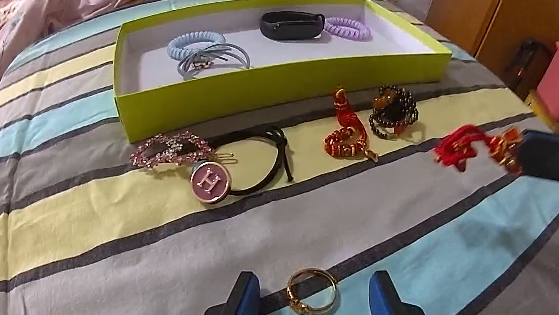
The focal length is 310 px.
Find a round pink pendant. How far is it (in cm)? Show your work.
Location: (210, 180)
Endpoints: (210, 161), (210, 204)
Apparent size = 204 - 161 = 43 px
Actual size ~ 2.1 cm
Distance = focal length * actual size / apparent size = 310 * 2.1 / 43 = 15.1 cm
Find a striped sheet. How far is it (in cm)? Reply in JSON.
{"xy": [66, 252], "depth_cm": 11.5}
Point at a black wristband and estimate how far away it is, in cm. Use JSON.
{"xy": [271, 133], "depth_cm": 18.8}
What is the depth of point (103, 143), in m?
0.160
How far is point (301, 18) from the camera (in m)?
0.288
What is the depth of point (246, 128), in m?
0.187
